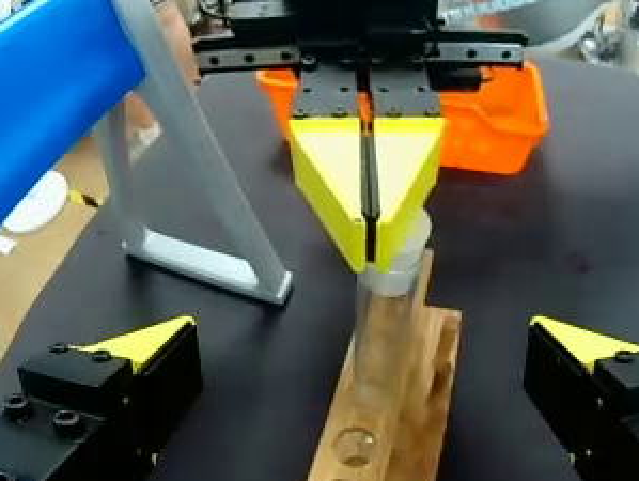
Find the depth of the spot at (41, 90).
About 17.0 cm.
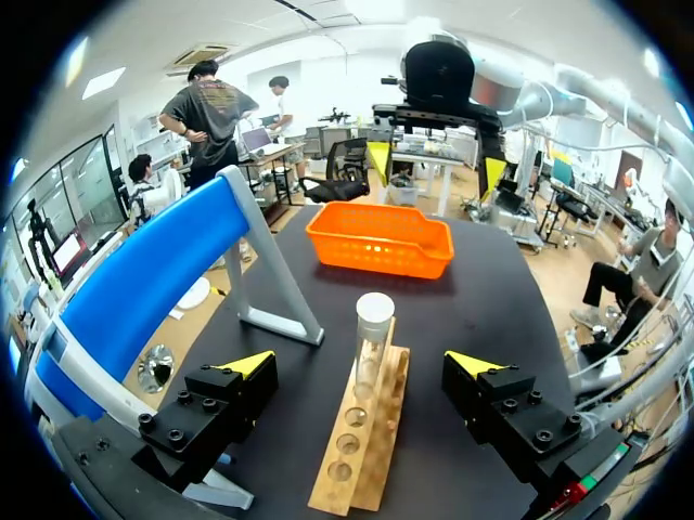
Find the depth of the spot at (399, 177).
About 247.6 cm.
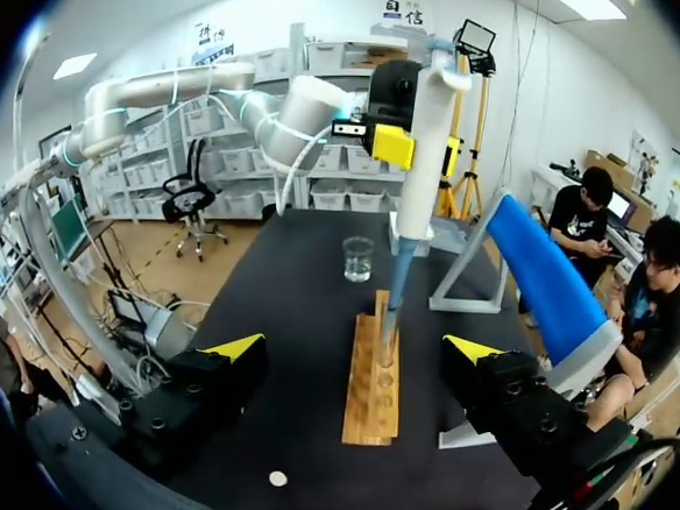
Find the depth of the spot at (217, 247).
About 202.7 cm.
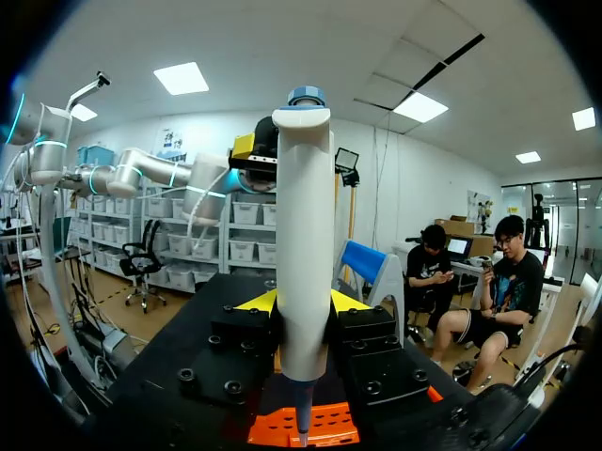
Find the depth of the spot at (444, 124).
About 227.6 cm.
